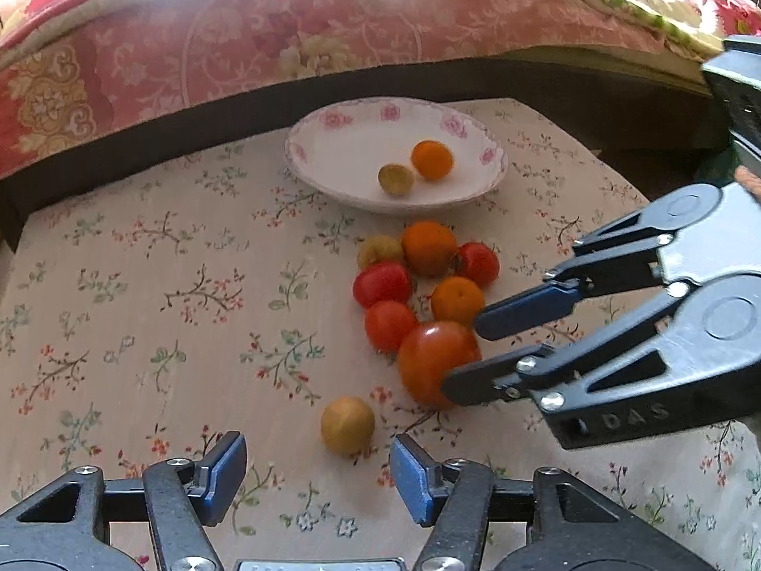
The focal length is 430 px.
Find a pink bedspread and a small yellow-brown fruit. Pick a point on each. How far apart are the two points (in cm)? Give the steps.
Pink bedspread: pixel (231, 53), depth: about 32.3 cm
Small yellow-brown fruit: pixel (348, 424), depth: about 19.0 cm
Offset in the image plane: about 32.4 cm
Depth offset = 32.3 - 19.0 = 13.3 cm
Total distance = sqrt(offset in the image plane^2 + depth offset^2) = sqrt(32.4^2 + 13.3^2) = 35.0 cm
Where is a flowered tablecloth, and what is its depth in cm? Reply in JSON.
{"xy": [140, 278], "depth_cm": 27.9}
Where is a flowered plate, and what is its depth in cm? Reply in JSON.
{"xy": [322, 131], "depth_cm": 34.8}
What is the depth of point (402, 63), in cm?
37.0
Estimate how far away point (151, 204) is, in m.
0.332
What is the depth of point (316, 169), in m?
0.322
